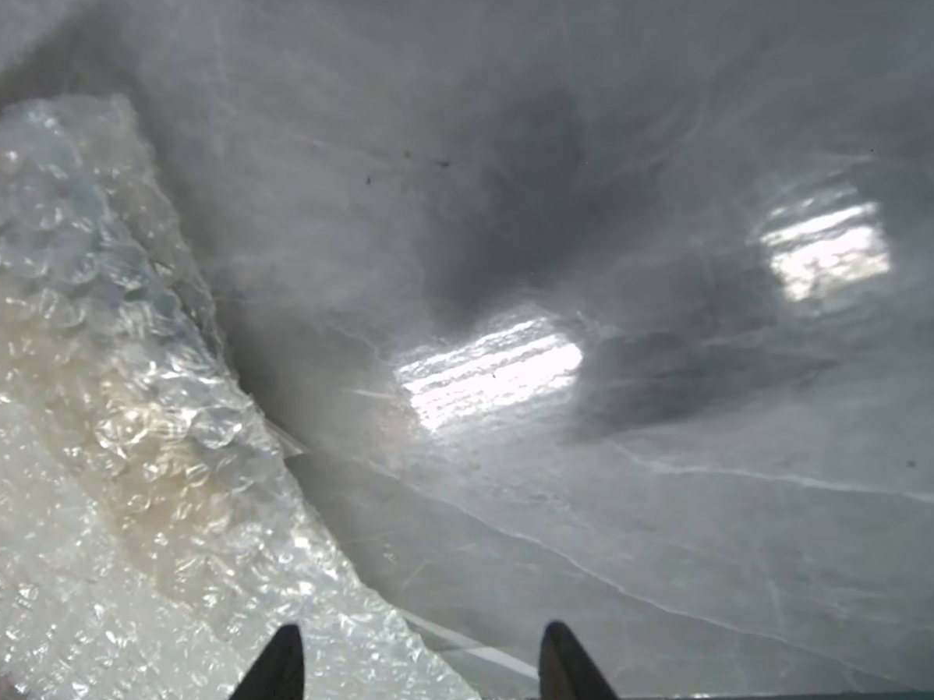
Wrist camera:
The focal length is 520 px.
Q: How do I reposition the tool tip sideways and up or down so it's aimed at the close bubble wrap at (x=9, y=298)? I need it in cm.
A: 9.4 centimeters to the left, 4.6 centimeters up
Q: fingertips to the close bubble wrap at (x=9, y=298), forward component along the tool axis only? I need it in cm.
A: 4.7 centimeters
